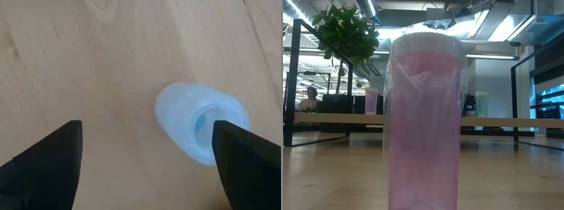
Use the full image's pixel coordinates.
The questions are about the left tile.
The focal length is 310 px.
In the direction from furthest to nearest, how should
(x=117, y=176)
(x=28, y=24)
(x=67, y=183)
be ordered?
(x=117, y=176), (x=28, y=24), (x=67, y=183)

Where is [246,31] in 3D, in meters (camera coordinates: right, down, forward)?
(0.066, -0.046, 0.188)

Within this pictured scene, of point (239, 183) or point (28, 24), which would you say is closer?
point (239, 183)

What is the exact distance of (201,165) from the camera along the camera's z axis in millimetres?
198

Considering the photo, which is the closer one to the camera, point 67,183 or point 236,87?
point 67,183

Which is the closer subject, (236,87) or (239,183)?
(239,183)

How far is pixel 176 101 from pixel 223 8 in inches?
2.79

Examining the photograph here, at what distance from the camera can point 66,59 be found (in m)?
0.178

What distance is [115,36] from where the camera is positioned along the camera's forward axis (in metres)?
0.179

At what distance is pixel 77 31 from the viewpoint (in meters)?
0.176

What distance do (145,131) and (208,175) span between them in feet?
0.162

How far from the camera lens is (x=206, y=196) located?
201mm

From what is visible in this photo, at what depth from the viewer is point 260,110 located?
0.196 meters

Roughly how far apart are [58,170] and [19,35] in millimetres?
126

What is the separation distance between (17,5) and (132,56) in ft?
0.245

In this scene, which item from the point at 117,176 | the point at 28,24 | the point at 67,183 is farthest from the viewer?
the point at 117,176

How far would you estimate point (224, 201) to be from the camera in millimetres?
203

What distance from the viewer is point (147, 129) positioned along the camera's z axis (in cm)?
19.1

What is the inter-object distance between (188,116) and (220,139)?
0.106ft

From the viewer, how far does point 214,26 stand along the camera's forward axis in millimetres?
185

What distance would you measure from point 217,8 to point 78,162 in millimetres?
137

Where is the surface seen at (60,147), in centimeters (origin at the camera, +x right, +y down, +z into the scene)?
(-2.1, 1.1, 7.8)

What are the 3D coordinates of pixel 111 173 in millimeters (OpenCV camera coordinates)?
(-18, 43, 193)
